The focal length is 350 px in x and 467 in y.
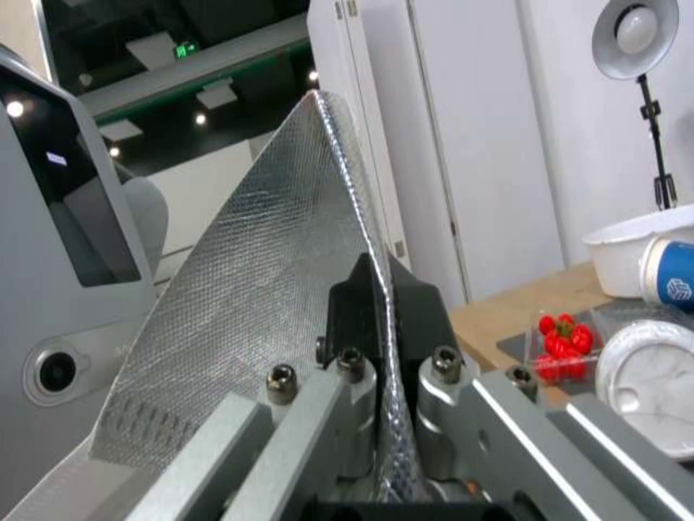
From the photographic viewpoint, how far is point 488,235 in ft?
4.303

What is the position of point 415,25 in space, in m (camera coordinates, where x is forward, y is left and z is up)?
(1.258, -0.240, 0.642)

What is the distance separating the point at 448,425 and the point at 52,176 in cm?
32.6

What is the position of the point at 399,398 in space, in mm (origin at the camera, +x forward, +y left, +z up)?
(94, -14, -27)

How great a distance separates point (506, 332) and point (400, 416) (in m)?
0.647

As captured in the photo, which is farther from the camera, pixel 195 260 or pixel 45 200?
pixel 45 200

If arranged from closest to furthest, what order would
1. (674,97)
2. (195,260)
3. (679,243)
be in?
(195,260), (679,243), (674,97)

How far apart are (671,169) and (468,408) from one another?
1.130 meters

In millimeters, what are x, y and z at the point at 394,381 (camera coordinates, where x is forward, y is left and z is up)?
(96, -12, -24)

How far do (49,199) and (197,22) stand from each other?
3.634m

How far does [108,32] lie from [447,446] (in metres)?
4.146

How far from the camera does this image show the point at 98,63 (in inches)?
136.49

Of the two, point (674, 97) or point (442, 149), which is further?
point (442, 149)

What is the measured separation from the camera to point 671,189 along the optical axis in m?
0.756

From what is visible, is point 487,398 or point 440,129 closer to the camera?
point 487,398

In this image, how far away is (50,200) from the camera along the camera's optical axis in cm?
26.1

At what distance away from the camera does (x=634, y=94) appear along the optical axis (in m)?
0.926

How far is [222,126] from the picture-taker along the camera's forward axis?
15.052ft

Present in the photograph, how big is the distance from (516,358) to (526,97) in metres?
1.027

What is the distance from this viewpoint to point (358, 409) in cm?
8.9

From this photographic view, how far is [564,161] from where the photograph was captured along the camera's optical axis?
1.246 m

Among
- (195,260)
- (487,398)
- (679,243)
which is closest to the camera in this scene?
(487,398)

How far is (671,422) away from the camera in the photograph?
0.268 m
